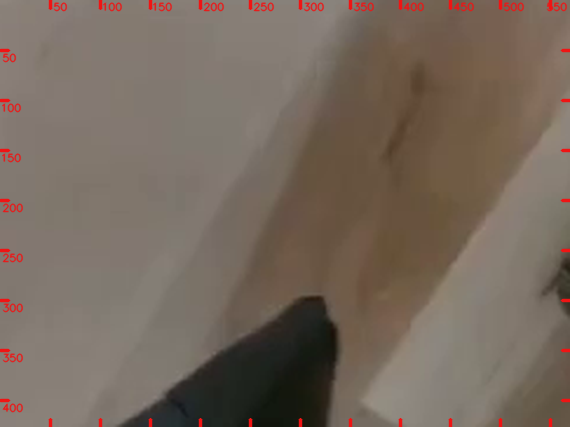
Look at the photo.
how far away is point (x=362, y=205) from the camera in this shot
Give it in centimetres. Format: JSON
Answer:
{"result_cm": 14.7}
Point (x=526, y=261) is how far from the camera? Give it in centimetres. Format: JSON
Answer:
{"result_cm": 14.6}
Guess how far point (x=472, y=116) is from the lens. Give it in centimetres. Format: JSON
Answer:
{"result_cm": 14.2}
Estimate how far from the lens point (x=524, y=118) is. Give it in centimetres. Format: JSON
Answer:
{"result_cm": 14.2}
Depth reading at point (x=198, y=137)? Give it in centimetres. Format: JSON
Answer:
{"result_cm": 14.6}
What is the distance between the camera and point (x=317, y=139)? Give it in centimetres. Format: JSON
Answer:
{"result_cm": 14.5}
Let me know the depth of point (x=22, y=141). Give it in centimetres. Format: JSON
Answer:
{"result_cm": 14.8}
